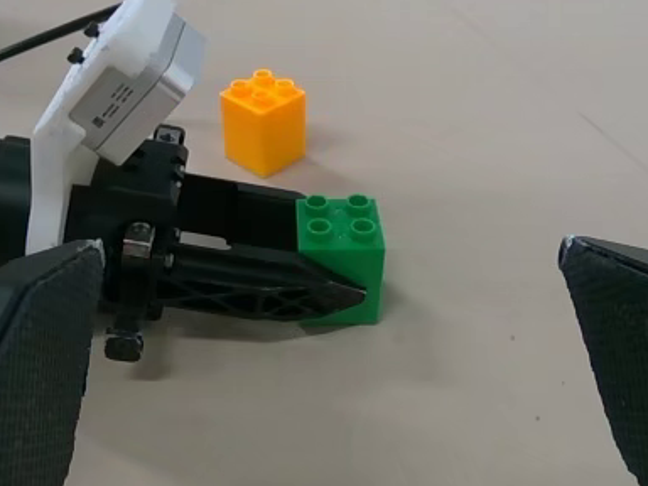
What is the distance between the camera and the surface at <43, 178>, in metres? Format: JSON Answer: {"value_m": 0.192}
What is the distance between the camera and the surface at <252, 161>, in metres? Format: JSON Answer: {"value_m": 0.323}
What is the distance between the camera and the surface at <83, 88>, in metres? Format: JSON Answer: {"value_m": 0.179}
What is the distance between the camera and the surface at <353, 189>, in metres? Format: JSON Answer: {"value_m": 0.321}
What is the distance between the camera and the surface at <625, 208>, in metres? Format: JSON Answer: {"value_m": 0.318}
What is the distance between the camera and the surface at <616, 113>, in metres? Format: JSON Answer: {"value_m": 0.388}
